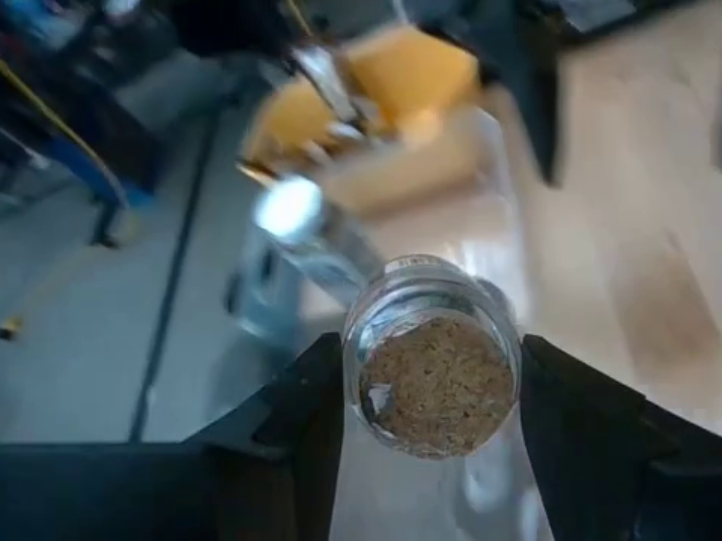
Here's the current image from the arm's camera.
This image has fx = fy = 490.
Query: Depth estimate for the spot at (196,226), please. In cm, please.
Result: Approximately 215.9 cm.
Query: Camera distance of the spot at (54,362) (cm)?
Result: Roughly 213.9 cm from the viewpoint.
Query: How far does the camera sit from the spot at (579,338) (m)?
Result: Close to 0.299 m.
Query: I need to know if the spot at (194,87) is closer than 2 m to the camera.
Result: Nope
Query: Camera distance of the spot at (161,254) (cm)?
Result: Estimated at 217.9 cm.
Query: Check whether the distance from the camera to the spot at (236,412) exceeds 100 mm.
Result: Nope
